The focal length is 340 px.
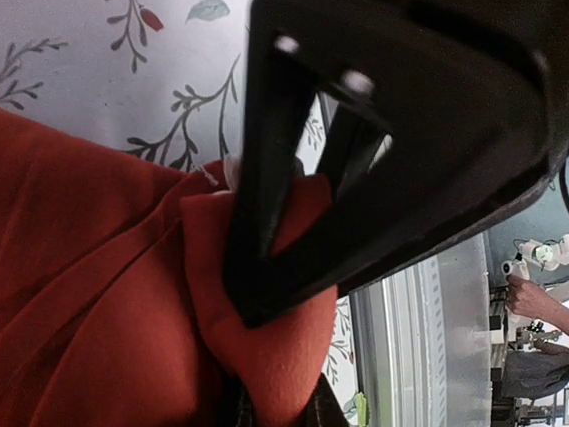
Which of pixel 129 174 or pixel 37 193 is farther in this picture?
pixel 129 174

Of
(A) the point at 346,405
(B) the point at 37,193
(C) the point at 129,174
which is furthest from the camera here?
(A) the point at 346,405

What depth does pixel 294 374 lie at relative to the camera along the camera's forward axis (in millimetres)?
75

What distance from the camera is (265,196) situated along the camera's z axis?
0.076m

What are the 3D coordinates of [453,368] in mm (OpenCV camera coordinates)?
(180, 164, 306)

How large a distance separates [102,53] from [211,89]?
0.143 feet

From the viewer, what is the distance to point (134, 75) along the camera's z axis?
9.3cm

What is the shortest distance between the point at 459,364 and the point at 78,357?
0.390 meters

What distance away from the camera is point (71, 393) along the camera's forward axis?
0.184 feet

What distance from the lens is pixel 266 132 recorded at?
0.231 feet

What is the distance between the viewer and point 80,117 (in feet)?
0.258

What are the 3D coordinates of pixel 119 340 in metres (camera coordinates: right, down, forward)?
(-0.038, 0.029, 0.068)

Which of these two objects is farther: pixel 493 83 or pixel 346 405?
pixel 346 405

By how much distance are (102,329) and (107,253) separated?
1.8cm

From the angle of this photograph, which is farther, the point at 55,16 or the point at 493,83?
the point at 55,16

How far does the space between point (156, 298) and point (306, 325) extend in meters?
0.038

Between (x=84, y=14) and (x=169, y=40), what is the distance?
0.033 meters

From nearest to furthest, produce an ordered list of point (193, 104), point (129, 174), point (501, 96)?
point (501, 96), point (129, 174), point (193, 104)

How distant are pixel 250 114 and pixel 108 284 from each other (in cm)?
5.0

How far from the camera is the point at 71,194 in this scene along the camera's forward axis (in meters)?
0.067

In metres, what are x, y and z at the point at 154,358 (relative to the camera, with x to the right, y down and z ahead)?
(-0.031, 0.035, 0.073)

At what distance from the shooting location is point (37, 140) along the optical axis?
0.061 meters

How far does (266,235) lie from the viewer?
79mm
